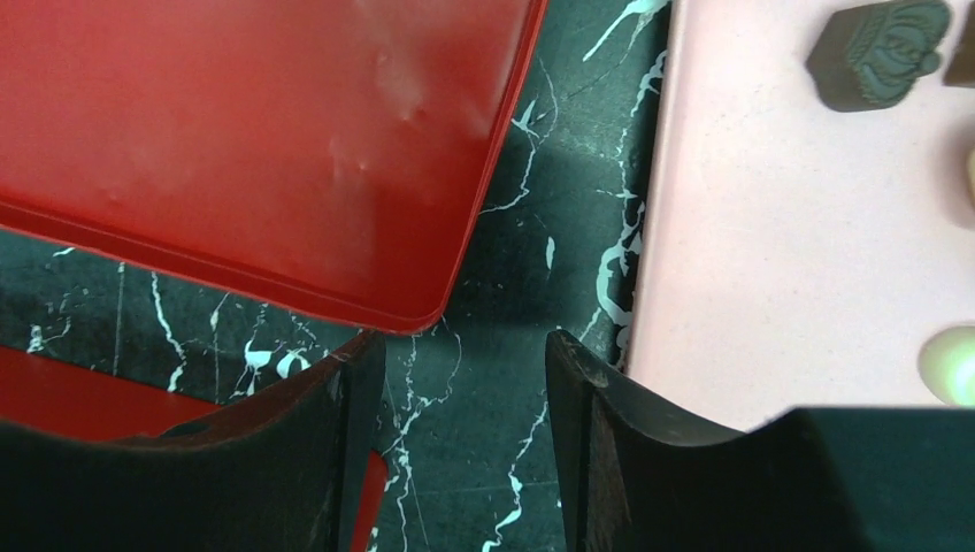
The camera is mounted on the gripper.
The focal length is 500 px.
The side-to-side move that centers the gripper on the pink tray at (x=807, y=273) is 10.8cm right.
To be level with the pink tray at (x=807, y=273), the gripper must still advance 1.7cm.
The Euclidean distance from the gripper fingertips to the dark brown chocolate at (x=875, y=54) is 12.7cm.
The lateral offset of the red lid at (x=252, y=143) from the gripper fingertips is 6.1cm left.
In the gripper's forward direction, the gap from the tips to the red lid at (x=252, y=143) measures 4.3cm.
